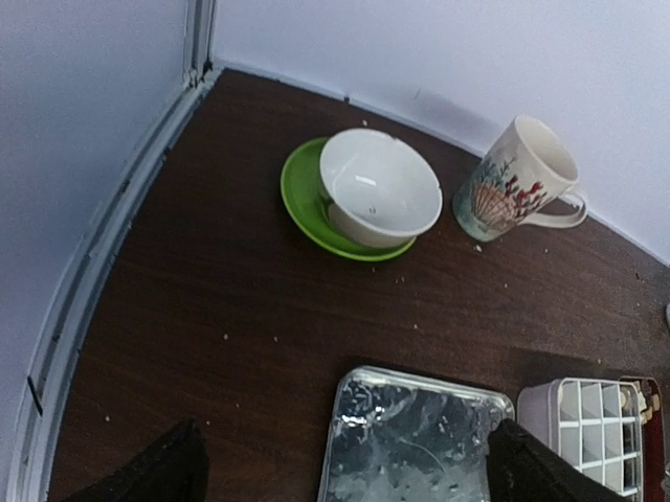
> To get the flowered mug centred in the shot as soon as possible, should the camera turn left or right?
right
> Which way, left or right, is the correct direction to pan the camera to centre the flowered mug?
right
